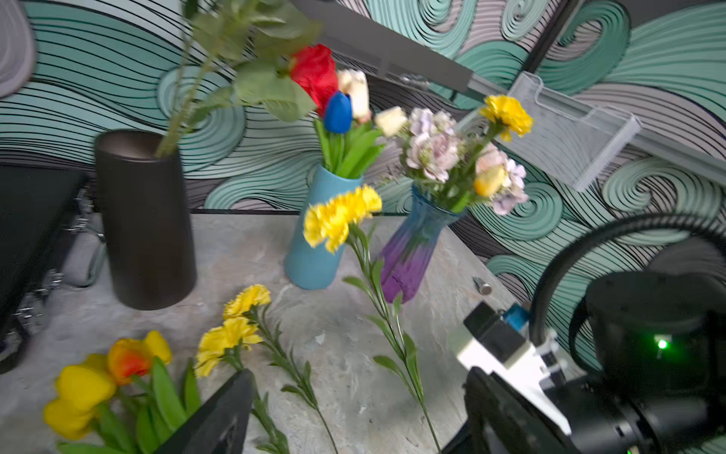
Is the yellow carnation at column 503, row 111 positioned to the left or right of the gripper in this frame?
Answer:
right
Relative to the gripper, how far over to the left or right is the leafy stem at column 283, row 360, in millimetres?
Answer:
left by 106
Please estimate how far the leafy stem at column 283, row 360 lies ahead of the gripper tips along its pointing axis. Answer in millimetres. Number only.
Answer:
183
